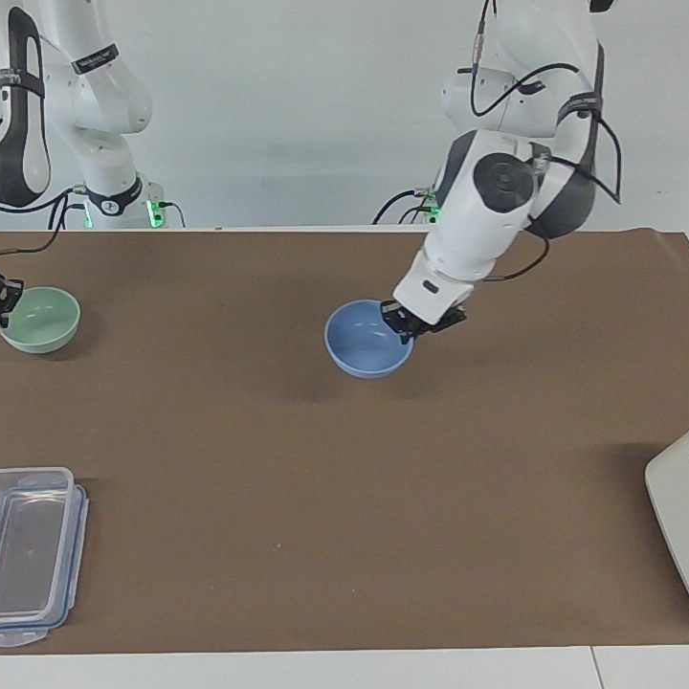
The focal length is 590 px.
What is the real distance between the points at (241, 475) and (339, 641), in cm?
27.8
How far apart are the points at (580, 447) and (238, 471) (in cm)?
56.1
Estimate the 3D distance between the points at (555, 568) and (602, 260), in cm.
66.5
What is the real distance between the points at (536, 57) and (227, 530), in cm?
77.0
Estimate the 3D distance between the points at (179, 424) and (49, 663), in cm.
37.6
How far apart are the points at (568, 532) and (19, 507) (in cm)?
83.0
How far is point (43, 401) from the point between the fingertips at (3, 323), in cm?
15.4
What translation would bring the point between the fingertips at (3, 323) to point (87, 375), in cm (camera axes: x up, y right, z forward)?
-9.0, 14.1, 1.4
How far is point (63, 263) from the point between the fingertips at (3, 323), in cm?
21.3
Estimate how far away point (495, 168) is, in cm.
61.5
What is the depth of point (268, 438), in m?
0.965
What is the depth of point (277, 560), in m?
0.856
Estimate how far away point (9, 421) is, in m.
0.974
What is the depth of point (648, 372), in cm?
105.8
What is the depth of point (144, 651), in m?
0.780
